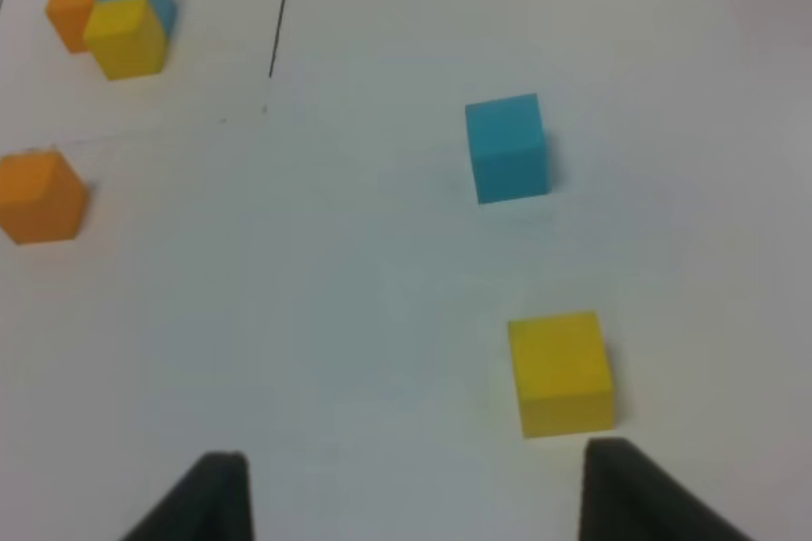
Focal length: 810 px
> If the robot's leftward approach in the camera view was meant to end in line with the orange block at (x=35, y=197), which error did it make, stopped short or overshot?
stopped short
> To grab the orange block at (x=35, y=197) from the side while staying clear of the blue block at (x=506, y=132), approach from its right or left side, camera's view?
left
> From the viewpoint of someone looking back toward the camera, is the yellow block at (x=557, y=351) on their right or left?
left
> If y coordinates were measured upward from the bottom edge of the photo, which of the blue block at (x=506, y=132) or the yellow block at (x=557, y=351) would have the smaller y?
the yellow block
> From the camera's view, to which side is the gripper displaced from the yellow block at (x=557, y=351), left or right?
left
